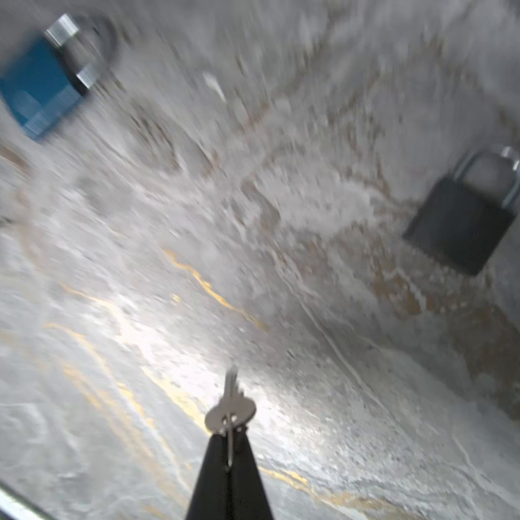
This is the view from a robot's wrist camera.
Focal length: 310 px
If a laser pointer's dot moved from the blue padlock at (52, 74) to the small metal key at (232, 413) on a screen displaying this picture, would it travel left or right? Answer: Right.
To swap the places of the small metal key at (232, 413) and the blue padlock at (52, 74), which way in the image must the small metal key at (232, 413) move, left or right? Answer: Left.
